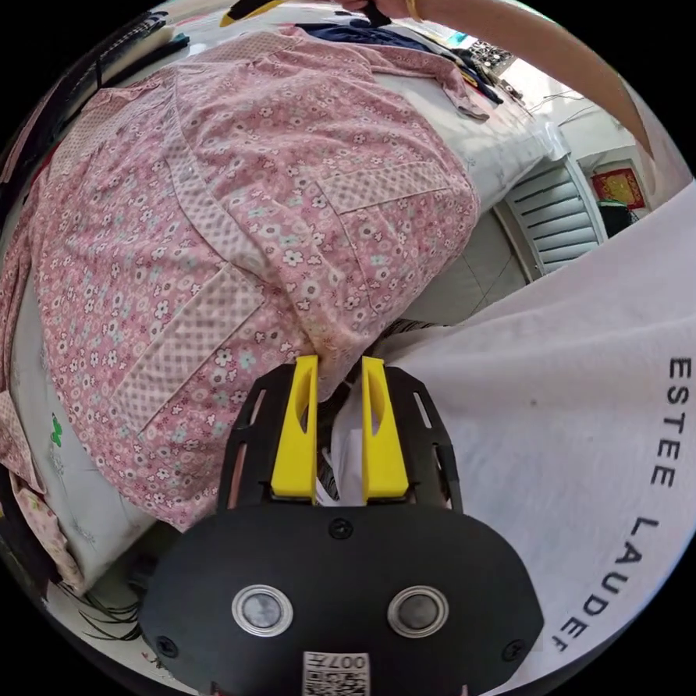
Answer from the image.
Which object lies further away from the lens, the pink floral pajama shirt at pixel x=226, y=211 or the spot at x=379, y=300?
The spot at x=379, y=300.
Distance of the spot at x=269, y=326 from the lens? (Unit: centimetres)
Roughly 16.9 centimetres.
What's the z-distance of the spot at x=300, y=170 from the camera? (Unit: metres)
Roughly 0.167 metres.
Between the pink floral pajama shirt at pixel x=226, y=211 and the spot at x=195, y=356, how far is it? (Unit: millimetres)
Roughly 123 millimetres.
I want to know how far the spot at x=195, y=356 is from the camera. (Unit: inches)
Roughly 5.8 inches.
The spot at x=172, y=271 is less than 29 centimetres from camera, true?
Yes.
